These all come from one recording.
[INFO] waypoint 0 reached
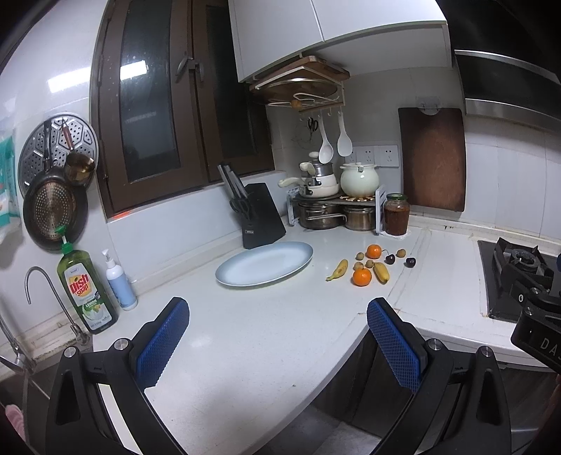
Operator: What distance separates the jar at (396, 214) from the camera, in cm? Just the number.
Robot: 68.8
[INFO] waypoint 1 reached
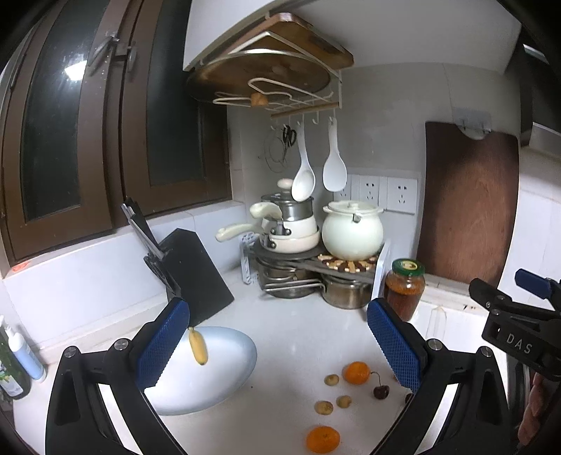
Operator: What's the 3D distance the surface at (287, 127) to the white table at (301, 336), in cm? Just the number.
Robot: 54.8
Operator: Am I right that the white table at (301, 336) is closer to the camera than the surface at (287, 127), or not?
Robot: Yes.
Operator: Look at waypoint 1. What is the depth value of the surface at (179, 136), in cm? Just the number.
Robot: 53.8
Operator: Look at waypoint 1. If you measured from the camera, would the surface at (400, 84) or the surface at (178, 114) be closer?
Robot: surface at (400, 84)
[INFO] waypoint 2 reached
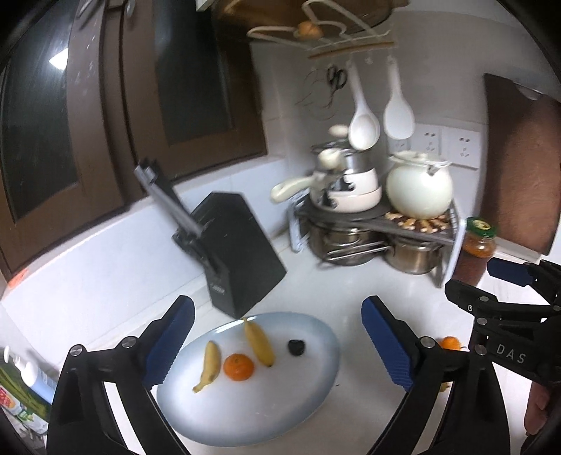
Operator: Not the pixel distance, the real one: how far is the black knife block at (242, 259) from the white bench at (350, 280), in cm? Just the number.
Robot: 25.1
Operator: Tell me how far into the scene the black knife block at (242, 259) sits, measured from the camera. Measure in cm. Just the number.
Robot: 37.7
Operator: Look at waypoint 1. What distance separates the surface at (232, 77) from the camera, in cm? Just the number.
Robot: 33.1
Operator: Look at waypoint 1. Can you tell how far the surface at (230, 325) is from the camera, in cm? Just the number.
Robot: 49.8
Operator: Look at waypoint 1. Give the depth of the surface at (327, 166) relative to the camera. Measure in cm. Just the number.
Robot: 51.8
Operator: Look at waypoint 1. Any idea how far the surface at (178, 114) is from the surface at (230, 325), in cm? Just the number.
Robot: 60.9
